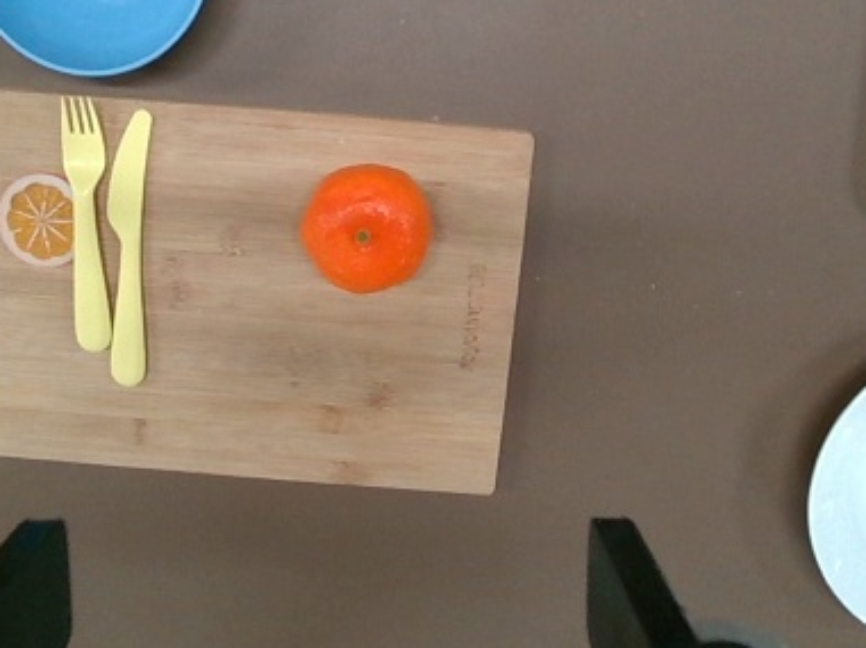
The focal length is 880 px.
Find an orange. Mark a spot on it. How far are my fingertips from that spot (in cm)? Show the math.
Where the fingertips would meet: pixel (331, 538), depth ≈ 16.4 cm
Orange: pixel (367, 219), depth ≈ 48.3 cm
Ahead = object depth - fingertip depth = 48.3 - 16.4 = 31.9 cm
Right of the fingertips ≈ -0.1 cm
Down from the fingertips ≈ -5.5 cm
Straight-line distance = √(ahead² + right² + down²) = √(31.9² + (-0.1)² + (-5.5)²) = 32.4 cm
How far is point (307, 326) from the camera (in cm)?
55.3
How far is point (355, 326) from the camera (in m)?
0.553
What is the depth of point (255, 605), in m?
0.601
